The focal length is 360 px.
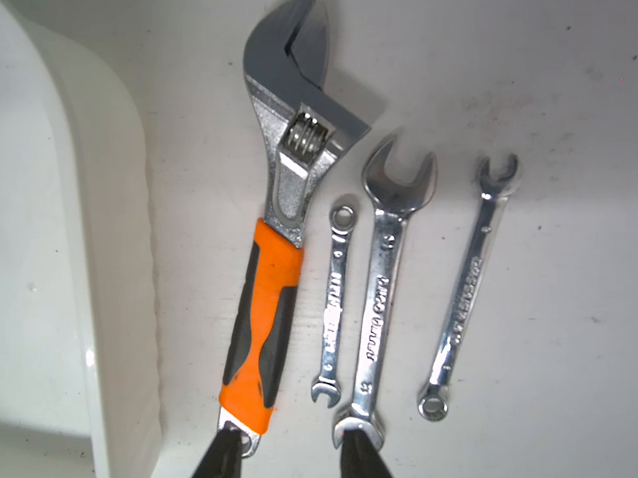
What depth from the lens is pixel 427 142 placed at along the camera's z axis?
0.503 ft

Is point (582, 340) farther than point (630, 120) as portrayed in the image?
Yes

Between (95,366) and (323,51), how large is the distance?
5.17 inches

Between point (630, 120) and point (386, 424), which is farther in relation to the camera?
point (386, 424)

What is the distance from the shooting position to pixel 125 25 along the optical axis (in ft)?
0.473

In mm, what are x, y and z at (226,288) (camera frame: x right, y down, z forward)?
(-46, 22, 172)

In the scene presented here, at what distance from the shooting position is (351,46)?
0.145m

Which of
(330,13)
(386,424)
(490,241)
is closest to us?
(330,13)

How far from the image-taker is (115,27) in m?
0.144

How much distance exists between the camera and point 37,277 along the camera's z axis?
17.2 cm

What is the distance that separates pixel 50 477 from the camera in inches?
7.85

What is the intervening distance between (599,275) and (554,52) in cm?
8.7

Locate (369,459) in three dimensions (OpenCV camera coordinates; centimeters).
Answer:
(1.1, 4.6, 8.2)

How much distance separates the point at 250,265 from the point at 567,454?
0.176 meters

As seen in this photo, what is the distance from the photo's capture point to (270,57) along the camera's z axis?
0.135m

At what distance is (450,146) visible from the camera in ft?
0.503

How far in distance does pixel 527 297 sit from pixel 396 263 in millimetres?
58

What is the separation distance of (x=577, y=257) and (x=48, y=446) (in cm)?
29.4

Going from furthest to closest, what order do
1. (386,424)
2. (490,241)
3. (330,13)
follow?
(386,424) → (490,241) → (330,13)

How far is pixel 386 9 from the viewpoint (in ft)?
0.464

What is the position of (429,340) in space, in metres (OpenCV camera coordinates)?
(0.050, 0.044, 0.176)

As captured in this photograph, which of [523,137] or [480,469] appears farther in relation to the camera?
[480,469]

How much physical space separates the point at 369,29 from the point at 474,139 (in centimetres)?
5.8
